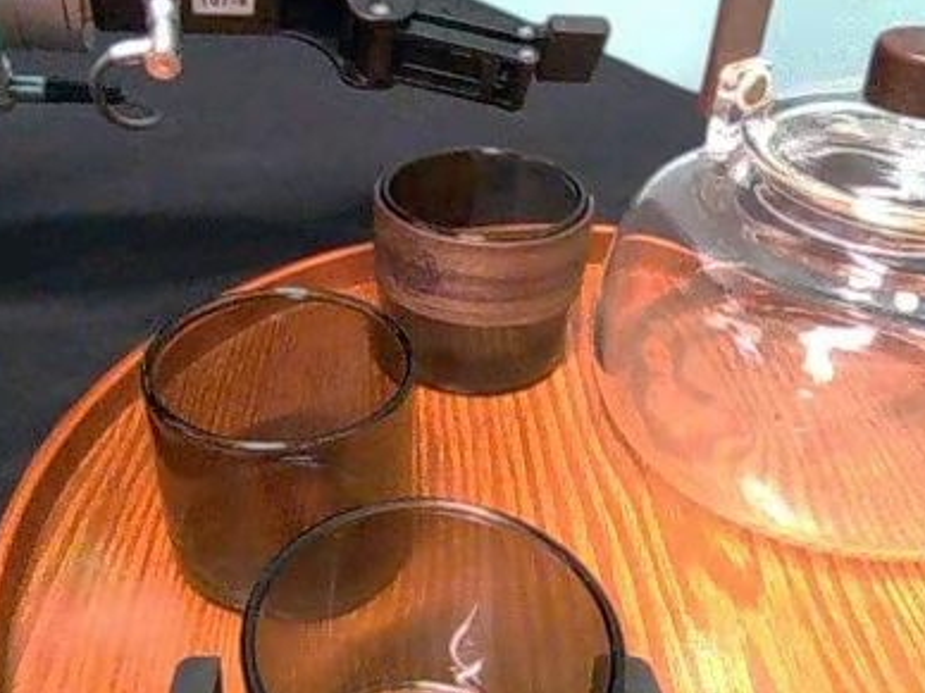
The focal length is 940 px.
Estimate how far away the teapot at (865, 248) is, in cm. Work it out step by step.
True size ~ 12.3 cm
Endpoints: (865, 75), (865, 556)
Apparent size = 556 - 75 = 481 px
Depth = focal length * true size / apparent size = 940 * 12.3 / 481 = 24.0 cm
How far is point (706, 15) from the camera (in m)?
0.543
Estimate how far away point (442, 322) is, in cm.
29.9
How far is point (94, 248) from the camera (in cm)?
40.3
